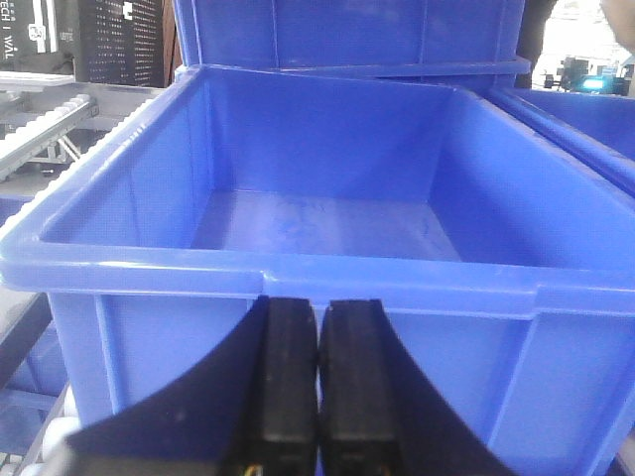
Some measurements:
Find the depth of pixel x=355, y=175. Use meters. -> 0.683 m, roughly.
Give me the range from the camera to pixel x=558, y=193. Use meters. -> Pixel x=558, y=193 sits about 0.388 m away.
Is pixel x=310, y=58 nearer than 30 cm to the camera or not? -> nope
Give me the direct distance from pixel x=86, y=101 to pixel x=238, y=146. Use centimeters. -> Roughly 56.5 cm in a straight line.
